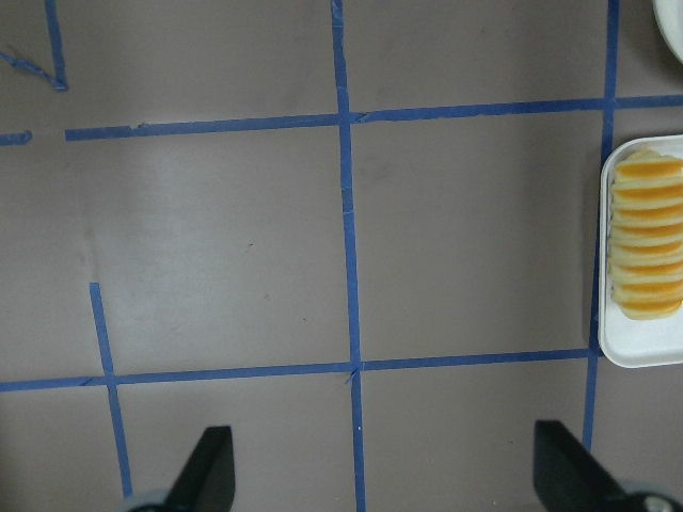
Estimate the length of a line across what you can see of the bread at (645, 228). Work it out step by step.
Physical span ~ 15.1 cm
Edges: (645, 152), (645, 319)
Span in pixels = 319 - 152 = 167 px
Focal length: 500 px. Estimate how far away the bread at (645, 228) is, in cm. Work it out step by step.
Distance from the camera = focal length * physical span / span in pixels = 500 * 15.1 / 167 = 45.2 cm
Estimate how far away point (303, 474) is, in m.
0.521
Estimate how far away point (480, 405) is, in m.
0.505
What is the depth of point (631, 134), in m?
0.448
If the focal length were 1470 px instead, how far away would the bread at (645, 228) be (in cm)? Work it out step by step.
Distance from the camera = focal length * physical span / span in pixels = 1470 * 15.1 / 167 = 132.9 cm
